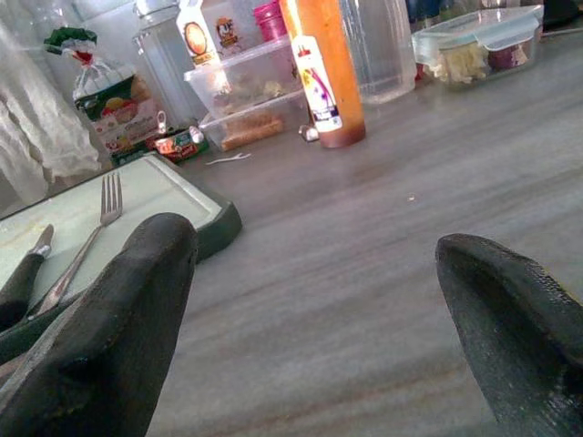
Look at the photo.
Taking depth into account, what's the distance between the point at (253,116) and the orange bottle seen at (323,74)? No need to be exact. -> 177 millimetres
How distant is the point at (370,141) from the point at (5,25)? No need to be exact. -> 636 millimetres
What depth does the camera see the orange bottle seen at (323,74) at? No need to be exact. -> 351 millimetres
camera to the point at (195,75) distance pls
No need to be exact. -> 475 millimetres
